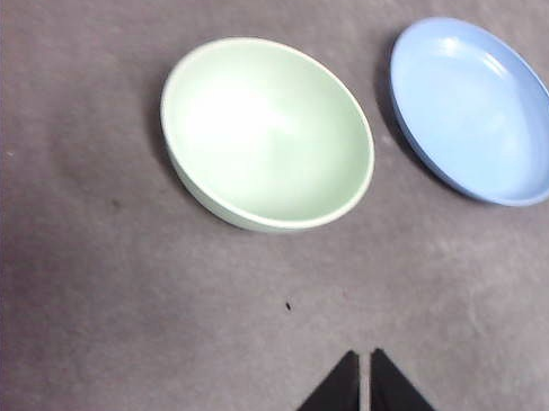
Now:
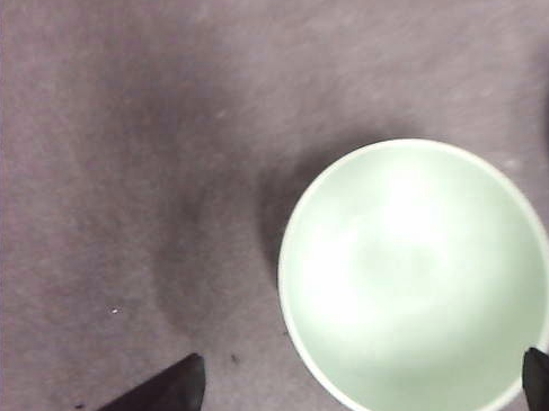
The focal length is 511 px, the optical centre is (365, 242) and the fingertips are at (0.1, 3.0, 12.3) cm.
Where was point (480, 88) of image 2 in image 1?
[326, 50]
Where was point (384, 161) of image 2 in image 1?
[252, 57]
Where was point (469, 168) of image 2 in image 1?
[314, 72]
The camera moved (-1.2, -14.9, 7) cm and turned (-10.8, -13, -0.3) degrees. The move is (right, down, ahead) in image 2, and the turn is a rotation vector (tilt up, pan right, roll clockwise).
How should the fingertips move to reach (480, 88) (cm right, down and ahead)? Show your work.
In image 1: (326, 50)
Lens distortion: small
With the camera's turn undone = (326, 50) rotated by (10.8, 13, 0.3) degrees = (446, -73)
Parallax in y = -73 − 88 = -161 px
Pixels from centre = -73 − 242 = -315 px
Depth = (focal length × move down − pixels from centre × move ahead) / parallax = (511 × (-14.9) − (-315) × 7) / (-161) = (-7613.9 − (-2205)) / (-161) = -5408.9 / (-161) = 33.6 cm
Right of the camera = (x − centre x) × depth / focal length = (480 − 365) × 33.6 / 511 = 7.6 cm
Down from the camera = (y − centre y) × depth / focal length = (88 − 242) × 33.6 / 511 = -10.1 cm
From the fingertips = (right, down, depth) − fingertips = (7.6, -10.1, 33.6) − (0.1, 3.0, 12.3) = (7.5, -13.1, 21.3) cm
Is that point where the fingertips would close? no
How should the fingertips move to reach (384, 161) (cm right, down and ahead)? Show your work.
In image 1: (252, 57)
Lens distortion: small
With the camera's turn undone = (252, 57) rotated by (10.8, 13, 0.3) degrees = (367, -56)
Parallax in y = -56 − 161 = -217 px
Pixels from centre = -56 − 242 = -298 px
Depth = (focal length × move down − pixels from centre × move ahead) / parallax = (511 × (-14.9) − (-298) × 7) / (-217) = (-7613.9 − (-2086)) / (-217) = -5527.9 / (-217) = 25.5 cm
Right of the camera = (x − centre x) × depth / focal length = (384 − 365) × 25.5 / 511 = 0.9 cm
Down from the camera = (y − centre y) × depth / focal length = (161 − 242) × 25.5 / 511 = -4.0 cm
From the fingertips = (right, down, depth) − fingertips = (0.9, -4.0, 25.5) − (0.1, 3.0, 12.3) = (0.8, -7.0, 13.2) cm
Is that point where the fingertips would close? no
